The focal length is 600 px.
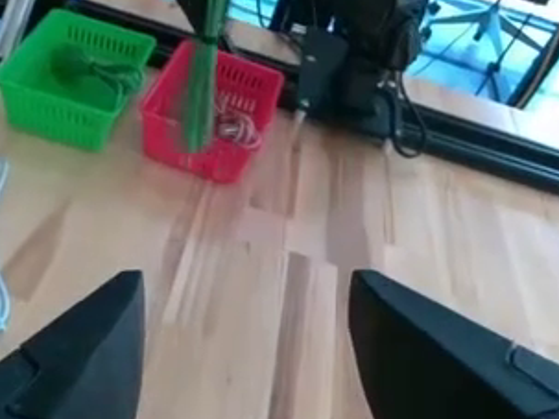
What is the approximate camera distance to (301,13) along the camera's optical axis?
1017mm

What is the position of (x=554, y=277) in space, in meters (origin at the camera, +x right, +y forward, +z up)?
(0.266, 0.628, -0.066)

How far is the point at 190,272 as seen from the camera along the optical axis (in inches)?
18.86

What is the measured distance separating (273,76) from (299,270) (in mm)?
225

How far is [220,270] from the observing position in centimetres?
49.1

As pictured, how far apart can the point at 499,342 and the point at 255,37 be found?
0.757 m

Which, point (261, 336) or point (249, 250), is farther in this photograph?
point (249, 250)

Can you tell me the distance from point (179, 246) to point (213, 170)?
0.092 m

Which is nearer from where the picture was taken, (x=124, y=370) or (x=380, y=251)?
(x=124, y=370)

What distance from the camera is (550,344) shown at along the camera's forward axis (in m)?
0.556

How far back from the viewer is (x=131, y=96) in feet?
2.031

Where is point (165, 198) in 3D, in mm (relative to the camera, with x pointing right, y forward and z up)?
(-103, 528, 10)

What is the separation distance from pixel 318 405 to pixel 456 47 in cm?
304.9

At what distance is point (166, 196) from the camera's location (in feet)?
1.742

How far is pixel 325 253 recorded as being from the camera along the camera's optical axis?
0.545 metres

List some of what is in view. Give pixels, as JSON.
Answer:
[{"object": "red basket", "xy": [211, 111]}]

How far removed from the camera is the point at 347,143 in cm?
68.4

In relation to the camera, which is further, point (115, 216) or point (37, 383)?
point (115, 216)
